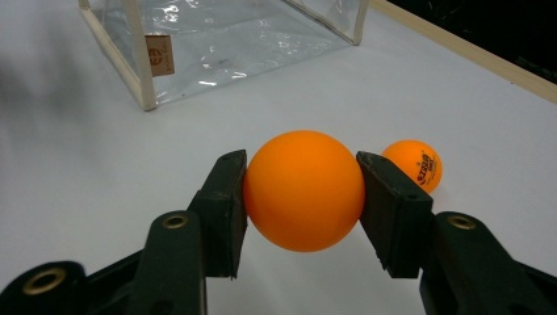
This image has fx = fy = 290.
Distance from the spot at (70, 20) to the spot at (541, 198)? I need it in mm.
They're about 475 mm apart.

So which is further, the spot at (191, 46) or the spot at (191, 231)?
The farther one is the spot at (191, 46).

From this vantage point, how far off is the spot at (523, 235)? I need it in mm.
Around 186 mm.

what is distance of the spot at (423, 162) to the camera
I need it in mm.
It's roughly 172 mm from the lens.

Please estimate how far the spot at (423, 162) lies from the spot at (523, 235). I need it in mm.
Just about 89 mm.

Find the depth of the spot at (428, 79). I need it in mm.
Close to 299 mm.

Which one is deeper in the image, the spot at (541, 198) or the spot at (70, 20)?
the spot at (70, 20)

